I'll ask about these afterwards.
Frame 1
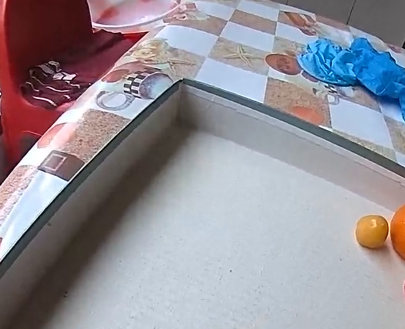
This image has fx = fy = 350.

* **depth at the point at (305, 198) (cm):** 22.0
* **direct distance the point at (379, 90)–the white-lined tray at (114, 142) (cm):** 30.0
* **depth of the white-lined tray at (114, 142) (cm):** 18.7
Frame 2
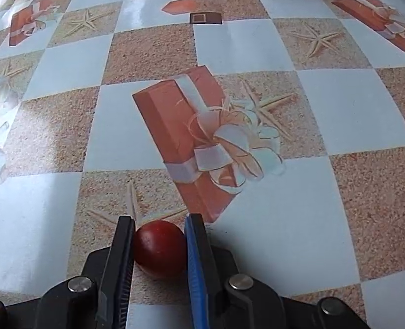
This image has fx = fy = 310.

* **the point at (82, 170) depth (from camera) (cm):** 15.2
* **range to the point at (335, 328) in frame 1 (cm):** 15.4
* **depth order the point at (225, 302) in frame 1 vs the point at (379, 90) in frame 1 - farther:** point at (379, 90) in frame 1
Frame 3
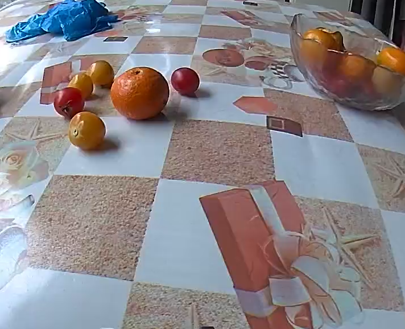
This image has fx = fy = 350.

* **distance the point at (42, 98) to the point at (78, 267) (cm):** 18.5
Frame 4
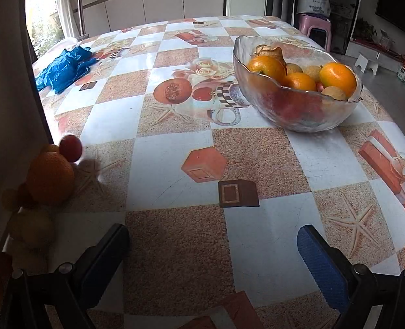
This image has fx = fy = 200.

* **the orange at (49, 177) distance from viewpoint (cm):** 10.8
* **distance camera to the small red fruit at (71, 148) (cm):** 14.0
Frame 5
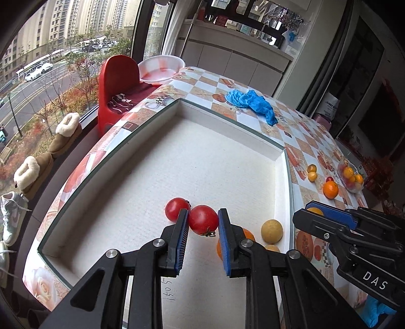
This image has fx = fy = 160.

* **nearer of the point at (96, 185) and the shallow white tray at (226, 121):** point at (96, 185)
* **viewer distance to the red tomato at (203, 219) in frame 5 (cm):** 10.9
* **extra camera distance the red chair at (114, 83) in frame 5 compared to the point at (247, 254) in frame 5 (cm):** 56.3
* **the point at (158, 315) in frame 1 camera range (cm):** 14.8
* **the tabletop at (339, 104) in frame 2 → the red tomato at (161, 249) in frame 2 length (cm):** 13.3
